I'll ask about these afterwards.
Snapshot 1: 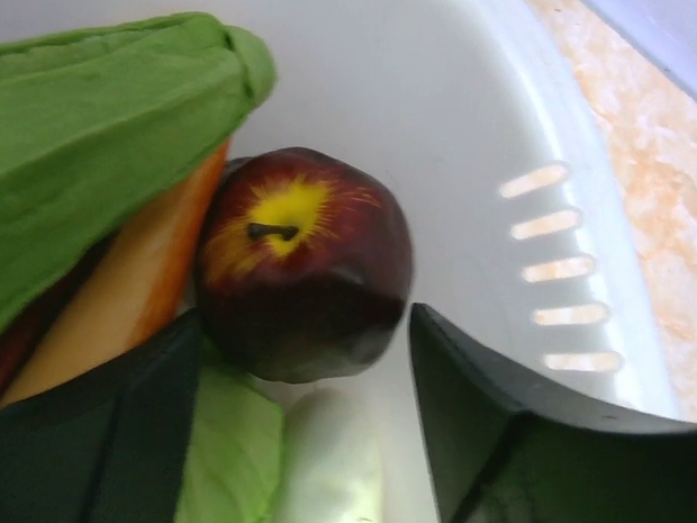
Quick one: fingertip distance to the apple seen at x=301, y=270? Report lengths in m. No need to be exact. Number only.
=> 0.03
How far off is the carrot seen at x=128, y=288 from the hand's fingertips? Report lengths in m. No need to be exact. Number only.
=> 0.05
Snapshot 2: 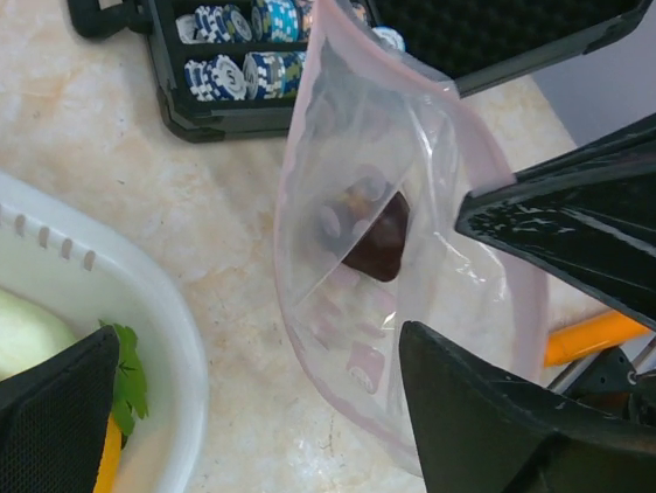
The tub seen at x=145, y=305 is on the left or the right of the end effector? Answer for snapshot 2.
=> left
